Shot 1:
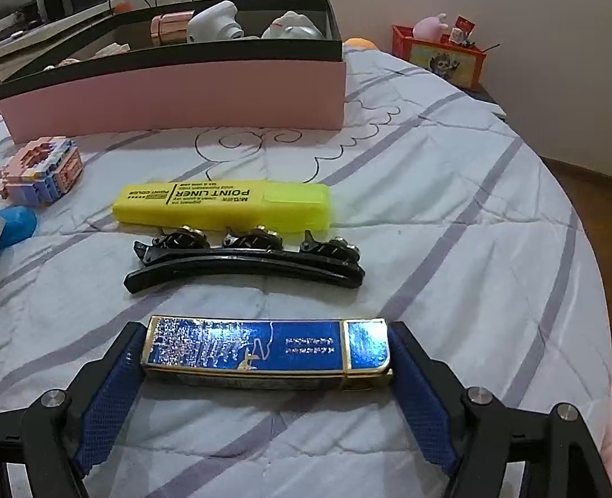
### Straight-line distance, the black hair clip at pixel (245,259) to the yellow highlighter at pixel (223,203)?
30 mm

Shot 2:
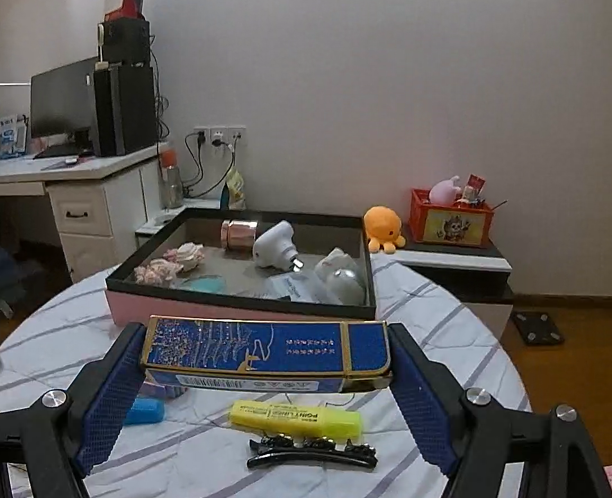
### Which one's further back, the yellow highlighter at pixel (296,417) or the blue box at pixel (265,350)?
The yellow highlighter

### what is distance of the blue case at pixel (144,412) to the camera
230 mm

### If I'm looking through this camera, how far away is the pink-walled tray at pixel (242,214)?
522 mm

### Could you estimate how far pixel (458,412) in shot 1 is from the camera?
71 mm

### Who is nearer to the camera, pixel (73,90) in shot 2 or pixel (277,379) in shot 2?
Pixel (277,379) in shot 2

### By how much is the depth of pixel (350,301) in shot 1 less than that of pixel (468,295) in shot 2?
1064 mm

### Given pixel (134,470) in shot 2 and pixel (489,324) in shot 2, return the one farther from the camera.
Pixel (489,324) in shot 2

